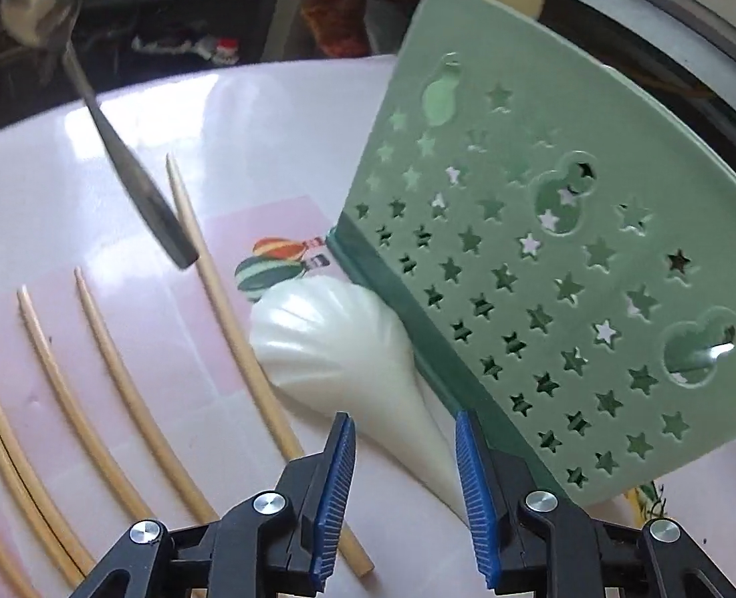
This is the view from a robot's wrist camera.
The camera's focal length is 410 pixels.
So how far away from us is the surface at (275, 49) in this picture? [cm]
89.4 cm

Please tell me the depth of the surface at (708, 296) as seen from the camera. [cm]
8.5 cm

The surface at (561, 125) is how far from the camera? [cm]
10.7 cm

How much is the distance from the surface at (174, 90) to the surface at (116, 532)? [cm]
28.4 cm

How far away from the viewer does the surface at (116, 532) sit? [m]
0.095 m

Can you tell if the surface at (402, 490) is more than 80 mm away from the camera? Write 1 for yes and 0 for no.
1

